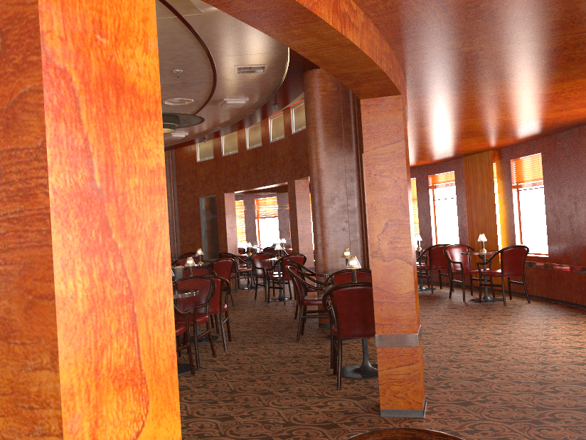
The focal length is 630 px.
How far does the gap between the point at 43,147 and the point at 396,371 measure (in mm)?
3235

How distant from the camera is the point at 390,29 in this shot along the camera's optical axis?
329cm

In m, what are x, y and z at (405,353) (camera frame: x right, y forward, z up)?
(0.71, 4.03, -0.85)

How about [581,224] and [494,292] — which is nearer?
[581,224]

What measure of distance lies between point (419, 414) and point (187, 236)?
36.4 ft

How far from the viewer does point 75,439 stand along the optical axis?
1.25 m

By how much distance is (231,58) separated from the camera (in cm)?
716

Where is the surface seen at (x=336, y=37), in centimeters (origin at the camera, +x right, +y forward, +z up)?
(18, 269, 78)

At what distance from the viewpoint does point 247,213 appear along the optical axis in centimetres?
1400

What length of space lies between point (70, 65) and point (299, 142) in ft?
30.9

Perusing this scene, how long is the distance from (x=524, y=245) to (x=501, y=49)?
17.4 feet

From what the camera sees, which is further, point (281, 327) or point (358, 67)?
point (281, 327)

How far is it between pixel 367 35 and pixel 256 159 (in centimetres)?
937

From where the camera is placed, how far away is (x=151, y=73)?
1500 mm

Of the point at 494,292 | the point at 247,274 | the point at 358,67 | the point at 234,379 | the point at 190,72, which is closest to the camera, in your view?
the point at 358,67

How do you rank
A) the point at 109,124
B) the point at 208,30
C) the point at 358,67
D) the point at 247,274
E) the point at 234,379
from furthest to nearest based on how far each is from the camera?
1. the point at 247,274
2. the point at 208,30
3. the point at 234,379
4. the point at 358,67
5. the point at 109,124

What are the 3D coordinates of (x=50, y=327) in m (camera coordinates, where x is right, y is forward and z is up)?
(-0.48, 1.24, -0.21)

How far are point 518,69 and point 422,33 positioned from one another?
1.33 metres

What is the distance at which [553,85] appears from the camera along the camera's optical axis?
5085 millimetres

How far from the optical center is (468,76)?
4535 millimetres

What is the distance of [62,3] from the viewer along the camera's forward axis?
129cm

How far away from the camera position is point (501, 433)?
12.0ft

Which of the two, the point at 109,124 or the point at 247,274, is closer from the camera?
the point at 109,124
